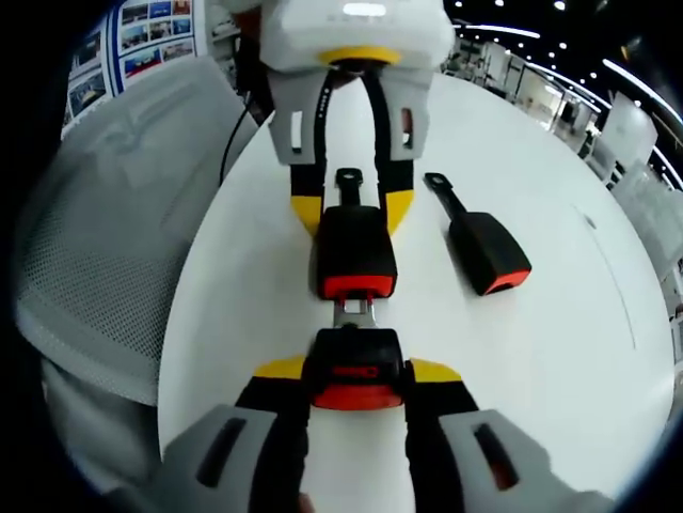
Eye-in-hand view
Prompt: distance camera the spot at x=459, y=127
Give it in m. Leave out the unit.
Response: 0.364

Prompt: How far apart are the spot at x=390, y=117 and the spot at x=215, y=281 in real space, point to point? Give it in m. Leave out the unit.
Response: 0.173

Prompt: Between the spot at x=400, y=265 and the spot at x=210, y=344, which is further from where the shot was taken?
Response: spot at x=400, y=265

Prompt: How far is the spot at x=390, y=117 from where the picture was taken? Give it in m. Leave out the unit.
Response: 0.110

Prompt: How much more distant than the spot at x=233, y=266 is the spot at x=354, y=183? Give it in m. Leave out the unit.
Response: 0.052

